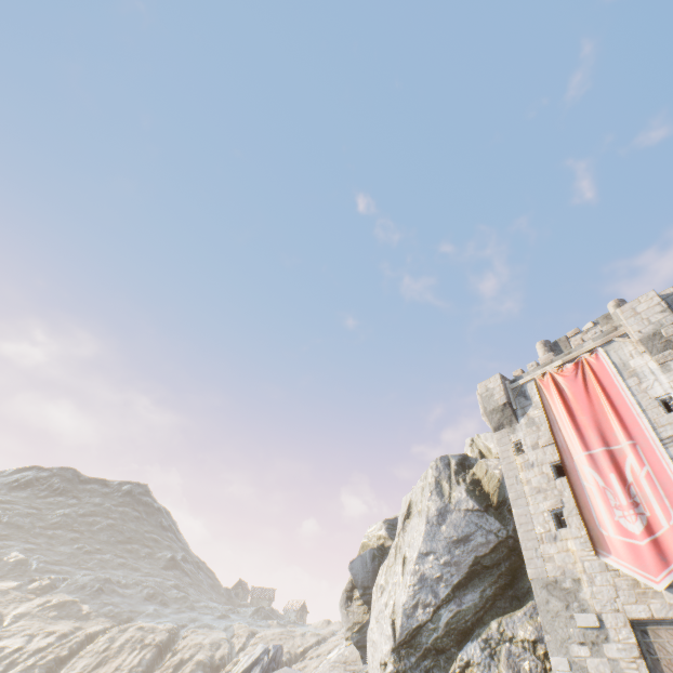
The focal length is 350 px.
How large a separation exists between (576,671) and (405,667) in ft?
25.0

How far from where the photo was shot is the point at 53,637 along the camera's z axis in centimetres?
4199

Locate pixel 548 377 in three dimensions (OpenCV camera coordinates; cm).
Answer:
(1039, 205, 1694)

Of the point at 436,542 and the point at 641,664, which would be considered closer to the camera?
the point at 641,664

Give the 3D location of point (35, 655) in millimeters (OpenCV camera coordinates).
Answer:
(-33726, 35787, 38405)

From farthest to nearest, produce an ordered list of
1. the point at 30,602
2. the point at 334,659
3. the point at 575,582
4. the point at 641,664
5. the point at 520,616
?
the point at 30,602
the point at 334,659
the point at 520,616
the point at 575,582
the point at 641,664

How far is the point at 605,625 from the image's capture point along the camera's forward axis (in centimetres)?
1132

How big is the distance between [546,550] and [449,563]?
5.23 m

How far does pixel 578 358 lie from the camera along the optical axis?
636 inches

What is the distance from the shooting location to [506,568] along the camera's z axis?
643 inches

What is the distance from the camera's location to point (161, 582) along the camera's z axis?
74.3 metres

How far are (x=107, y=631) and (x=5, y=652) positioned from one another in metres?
10.7

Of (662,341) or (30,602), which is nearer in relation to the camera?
(662,341)

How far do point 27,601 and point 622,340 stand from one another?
7725 cm

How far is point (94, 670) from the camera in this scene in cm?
3734

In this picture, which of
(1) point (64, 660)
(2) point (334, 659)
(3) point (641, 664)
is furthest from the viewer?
(1) point (64, 660)

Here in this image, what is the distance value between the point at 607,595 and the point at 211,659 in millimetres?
49901

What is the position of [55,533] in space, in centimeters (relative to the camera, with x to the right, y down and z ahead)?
(-6402, 4528, 7857)

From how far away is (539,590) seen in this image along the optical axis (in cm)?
1330

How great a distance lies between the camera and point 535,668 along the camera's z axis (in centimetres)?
1334

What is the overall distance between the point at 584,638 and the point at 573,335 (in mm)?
16821

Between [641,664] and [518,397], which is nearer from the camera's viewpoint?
[641,664]

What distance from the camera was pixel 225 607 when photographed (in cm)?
7433
